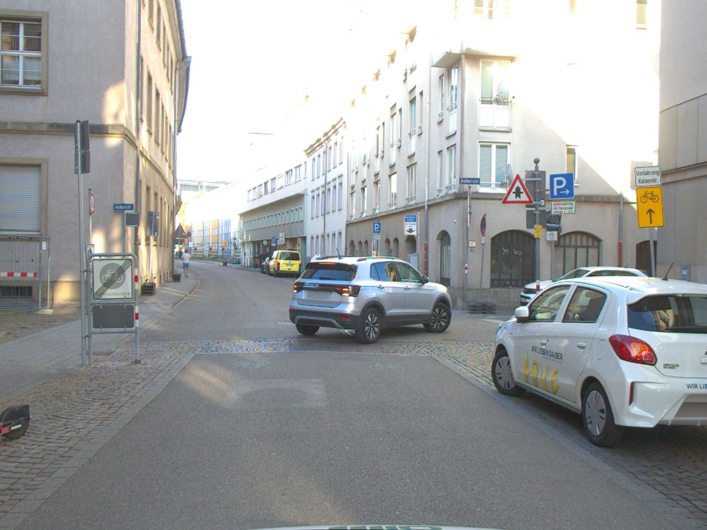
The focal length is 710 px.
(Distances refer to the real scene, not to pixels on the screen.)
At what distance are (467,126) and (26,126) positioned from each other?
13752 millimetres

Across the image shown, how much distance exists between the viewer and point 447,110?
82.3ft

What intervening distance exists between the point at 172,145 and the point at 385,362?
32713 mm

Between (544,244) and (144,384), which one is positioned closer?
(144,384)

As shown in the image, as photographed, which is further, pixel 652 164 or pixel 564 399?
pixel 652 164

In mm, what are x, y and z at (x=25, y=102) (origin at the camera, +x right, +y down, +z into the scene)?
(-9885, -4677, 21420)

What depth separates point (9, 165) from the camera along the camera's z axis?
2157 cm

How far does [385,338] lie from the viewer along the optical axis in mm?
13903

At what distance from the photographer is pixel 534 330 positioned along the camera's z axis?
811 centimetres

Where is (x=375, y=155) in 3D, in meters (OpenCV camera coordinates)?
(1.16, -5.40, 36.86)

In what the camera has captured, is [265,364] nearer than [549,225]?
Yes

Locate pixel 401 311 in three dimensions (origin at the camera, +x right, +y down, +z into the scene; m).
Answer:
(0.96, 0.88, 14.17)

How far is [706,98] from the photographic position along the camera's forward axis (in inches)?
422

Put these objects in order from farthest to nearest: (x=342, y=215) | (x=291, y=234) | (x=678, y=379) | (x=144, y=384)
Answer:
(x=291, y=234)
(x=342, y=215)
(x=144, y=384)
(x=678, y=379)

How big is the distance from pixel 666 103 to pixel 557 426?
7.11 metres

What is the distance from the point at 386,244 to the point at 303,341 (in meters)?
21.4

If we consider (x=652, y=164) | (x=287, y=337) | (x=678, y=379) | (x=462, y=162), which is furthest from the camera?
(x=462, y=162)

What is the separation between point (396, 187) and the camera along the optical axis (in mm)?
32723

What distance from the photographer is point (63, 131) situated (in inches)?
848

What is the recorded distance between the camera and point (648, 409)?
6047mm

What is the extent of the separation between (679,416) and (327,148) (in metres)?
47.2

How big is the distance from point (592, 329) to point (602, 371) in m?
0.43

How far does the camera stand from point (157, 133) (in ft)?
104
